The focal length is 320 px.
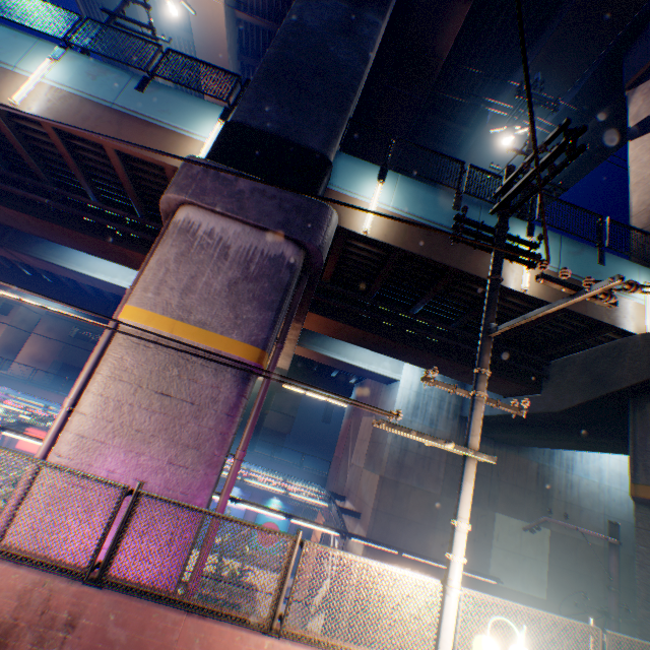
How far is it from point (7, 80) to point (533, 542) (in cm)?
2690

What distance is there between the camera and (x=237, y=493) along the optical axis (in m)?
25.1

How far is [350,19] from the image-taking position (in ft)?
35.8

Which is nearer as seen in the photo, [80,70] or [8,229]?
[80,70]

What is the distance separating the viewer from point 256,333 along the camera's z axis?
727 centimetres

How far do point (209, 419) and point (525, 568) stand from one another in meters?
18.0

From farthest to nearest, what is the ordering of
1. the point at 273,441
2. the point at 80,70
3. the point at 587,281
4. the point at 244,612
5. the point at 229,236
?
the point at 273,441 → the point at 80,70 → the point at 229,236 → the point at 244,612 → the point at 587,281

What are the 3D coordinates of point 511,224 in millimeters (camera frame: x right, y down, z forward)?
(5896, -3165, 10281)

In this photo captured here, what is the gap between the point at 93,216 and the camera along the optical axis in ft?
37.5

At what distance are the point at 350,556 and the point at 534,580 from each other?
55.7ft

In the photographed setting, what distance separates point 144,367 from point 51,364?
50.7 metres

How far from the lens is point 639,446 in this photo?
30.1ft

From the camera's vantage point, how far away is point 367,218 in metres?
9.44

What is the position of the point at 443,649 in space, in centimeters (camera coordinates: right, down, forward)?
(150, 412, 412)

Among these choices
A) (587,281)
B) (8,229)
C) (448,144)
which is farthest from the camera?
(448,144)

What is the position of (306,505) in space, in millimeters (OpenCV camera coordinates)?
(-1349, 12940, 23328)

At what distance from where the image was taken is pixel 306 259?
8.49 metres

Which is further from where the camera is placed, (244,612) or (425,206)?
(425,206)

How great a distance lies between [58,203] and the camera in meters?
11.4

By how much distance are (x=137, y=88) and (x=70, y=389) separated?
49713 mm

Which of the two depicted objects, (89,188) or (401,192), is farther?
(89,188)

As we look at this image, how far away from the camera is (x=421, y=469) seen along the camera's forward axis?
16.3 meters

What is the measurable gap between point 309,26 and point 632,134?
13525 millimetres
